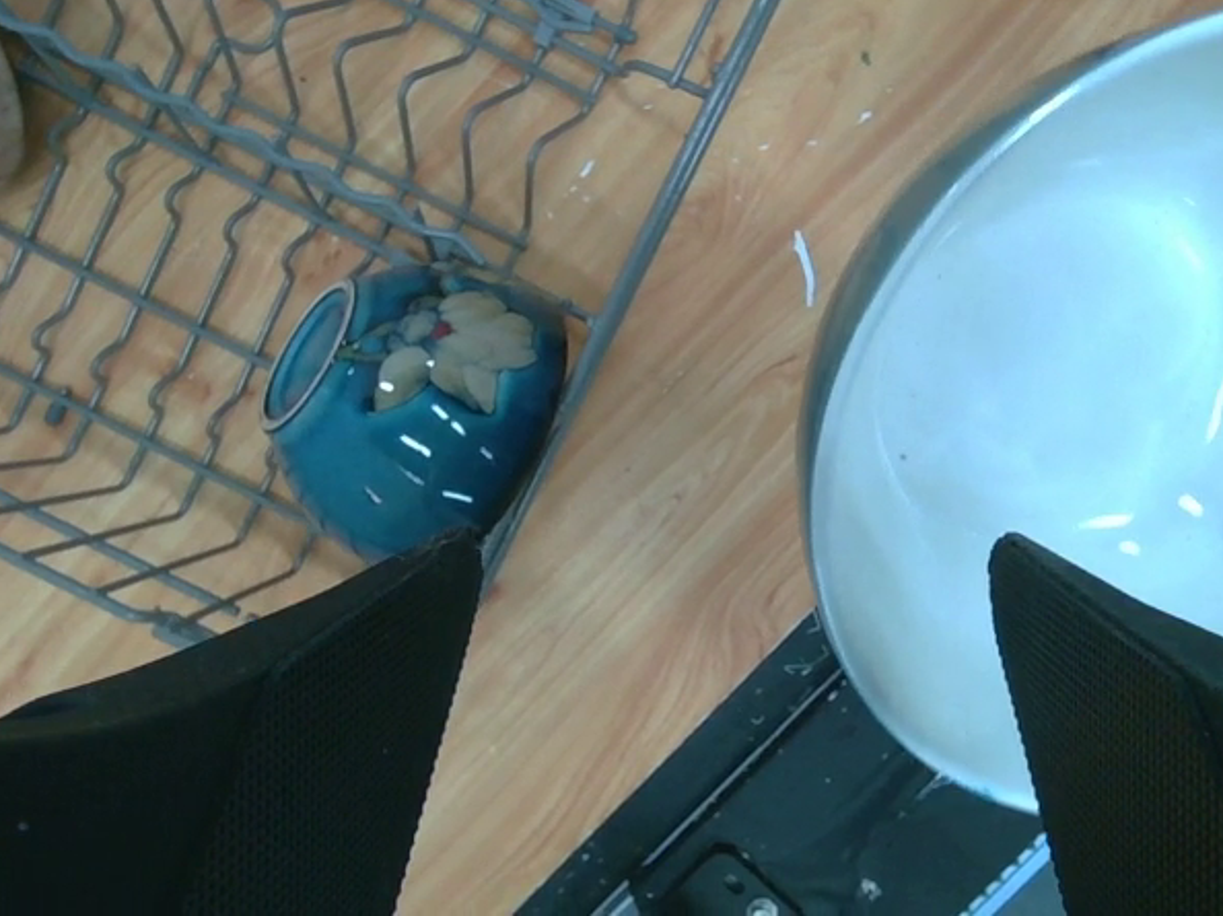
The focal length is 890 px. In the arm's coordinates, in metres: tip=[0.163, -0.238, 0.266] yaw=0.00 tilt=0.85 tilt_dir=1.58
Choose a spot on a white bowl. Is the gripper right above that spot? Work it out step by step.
White bowl: pixel (1217, 287)
Going straight down, the gripper lands at: (744, 459)
Error right in the picture ≈ 0.111 m
Error up in the picture ≈ 0.052 m
Picture right, in the arm's axes = (cos(yaw), sin(yaw)) = (cos(0.00), sin(0.00)) = (1.000, 0.000)
Picture up, in the arm's axes = (-sin(yaw), cos(yaw)) = (0.000, 1.000)
Move = error right × picture right + error up × picture up = 0.111 × (1.000, 0.000) + 0.052 × (0.000, 1.000) = (0.111, 0.052) m
New position = tip + move = (0.163, -0.238) + (0.111, 0.052) = (0.274, -0.186) m
Length of the move = √(0.111² + 0.052²) = 0.123 m
Lined up (within 0.02 m)? 0.123 ≥ 0.02, so no
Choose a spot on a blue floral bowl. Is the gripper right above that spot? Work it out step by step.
Blue floral bowl: pixel (412, 392)
Going straight down, the gripper lands at: (744, 459)
Error right in the picture ≈ -0.107 m
Error up in the picture ≈ 0.026 m
Picture right, in the arm's axes = (cos(yaw), sin(yaw)) = (cos(0.00), sin(0.00)) = (1.000, 0.000)
Picture up, in the arm's axes = (-sin(yaw), cos(yaw)) = (0.000, 1.000)
Move = error right × picture right + error up × picture up = -0.107 × (1.000, 0.000) + 0.026 × (0.000, 1.000) = (-0.107, 0.026) m
New position = tip + move = (0.163, -0.238) + (-0.107, 0.026) = (0.056, -0.212) m
Length of the move = √((-0.107)² + 0.026²) = 0.110 m
Lined up (within 0.02 m)? 0.110 ≥ 0.02, so no
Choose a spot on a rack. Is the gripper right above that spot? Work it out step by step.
Rack: pixel (328, 101)
Going straight down, the gripper lands at: (744, 459)
Error right in the picture ≈ -0.188 m
Error up in the picture ≈ 0.157 m
Picture right, in the arm's axes = (cos(yaw), sin(yaw)) = (cos(0.00), sin(0.00)) = (1.000, 0.000)
Picture up, in the arm's axes = (-sin(yaw), cos(yaw)) = (0.000, 1.000)
Move = error right × picture right + error up × picture up = -0.188 × (1.000, 0.000) + 0.157 × (0.000, 1.000) = (-0.188, 0.157) m
New position = tip + move = (0.163, -0.238) + (-0.188, 0.157) = (-0.025, -0.081) m
Length of the move = √((-0.188)² + 0.157²) = 0.245 m
Lined up (within 0.02 m)? 0.245 ≥ 0.02, so no
